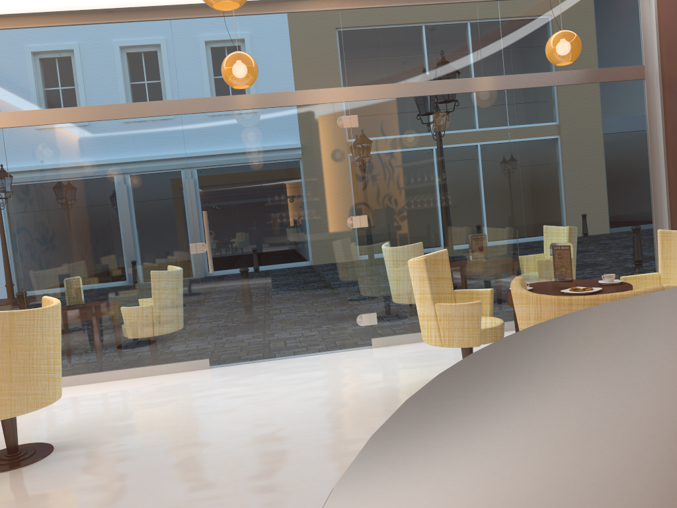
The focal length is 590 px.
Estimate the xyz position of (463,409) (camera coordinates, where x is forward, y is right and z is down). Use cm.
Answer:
(78, 17, 21)

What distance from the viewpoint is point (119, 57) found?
18.2ft

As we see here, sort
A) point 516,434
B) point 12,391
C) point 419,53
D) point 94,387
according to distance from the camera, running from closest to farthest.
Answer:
1. point 516,434
2. point 12,391
3. point 94,387
4. point 419,53

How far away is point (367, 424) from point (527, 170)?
11.5 feet

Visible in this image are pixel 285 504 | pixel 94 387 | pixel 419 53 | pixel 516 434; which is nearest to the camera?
pixel 516 434

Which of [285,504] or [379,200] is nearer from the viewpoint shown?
[285,504]

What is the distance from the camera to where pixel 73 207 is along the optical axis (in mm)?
5578

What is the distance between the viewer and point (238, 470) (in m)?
3.32

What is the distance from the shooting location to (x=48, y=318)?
3.75m

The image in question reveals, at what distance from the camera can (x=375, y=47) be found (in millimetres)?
5850

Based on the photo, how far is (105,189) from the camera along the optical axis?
5604 millimetres

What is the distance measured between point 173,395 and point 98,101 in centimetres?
285

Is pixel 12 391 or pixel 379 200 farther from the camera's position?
pixel 379 200

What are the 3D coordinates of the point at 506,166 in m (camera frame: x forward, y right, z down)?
(6.08, 1.74, -0.91)

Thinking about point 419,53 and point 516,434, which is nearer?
point 516,434

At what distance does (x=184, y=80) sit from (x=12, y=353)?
3131mm

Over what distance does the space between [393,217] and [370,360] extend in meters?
1.46

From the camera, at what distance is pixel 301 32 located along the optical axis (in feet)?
18.9

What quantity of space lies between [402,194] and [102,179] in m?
2.92

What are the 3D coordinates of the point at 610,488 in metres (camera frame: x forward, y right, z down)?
(0.53, 0.25, 0.21)

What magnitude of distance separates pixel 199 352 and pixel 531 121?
4.12 m

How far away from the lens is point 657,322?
3.81 ft

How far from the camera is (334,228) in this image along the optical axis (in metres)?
5.89
